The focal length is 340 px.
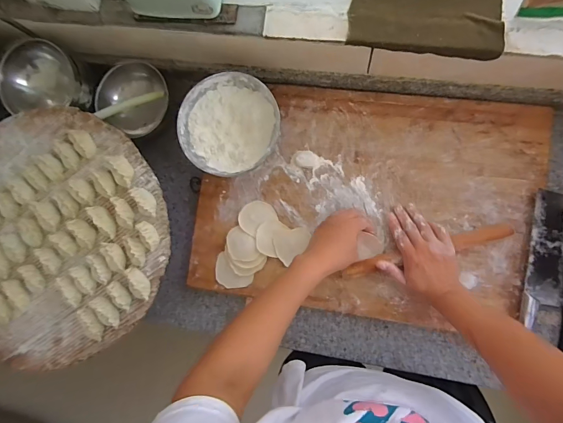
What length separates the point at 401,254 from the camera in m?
0.550

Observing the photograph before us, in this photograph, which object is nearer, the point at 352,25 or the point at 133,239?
the point at 352,25

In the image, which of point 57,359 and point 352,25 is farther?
point 57,359

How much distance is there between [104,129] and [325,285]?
0.451 metres

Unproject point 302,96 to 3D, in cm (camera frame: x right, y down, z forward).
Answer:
(3.9, -20.8, 62.3)

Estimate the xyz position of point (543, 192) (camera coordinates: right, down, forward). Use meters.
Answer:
(0.425, -0.031, 0.536)

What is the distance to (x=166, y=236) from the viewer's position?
0.558 meters

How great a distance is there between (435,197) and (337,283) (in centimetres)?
22.3

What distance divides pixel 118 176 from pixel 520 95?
2.148 ft

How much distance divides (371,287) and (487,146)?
1.011 ft

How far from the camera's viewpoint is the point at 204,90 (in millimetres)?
591

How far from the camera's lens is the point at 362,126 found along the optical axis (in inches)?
23.63

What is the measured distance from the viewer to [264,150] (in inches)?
23.26

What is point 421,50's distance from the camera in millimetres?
477

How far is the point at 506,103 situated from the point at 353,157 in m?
0.268

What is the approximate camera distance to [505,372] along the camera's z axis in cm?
40.3

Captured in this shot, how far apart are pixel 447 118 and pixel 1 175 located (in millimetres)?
765

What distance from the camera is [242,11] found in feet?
1.674

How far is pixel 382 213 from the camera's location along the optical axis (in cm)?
58.6

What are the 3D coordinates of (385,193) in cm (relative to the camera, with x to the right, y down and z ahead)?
(18.1, -3.1, 58.9)

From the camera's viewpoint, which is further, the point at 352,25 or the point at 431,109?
the point at 431,109
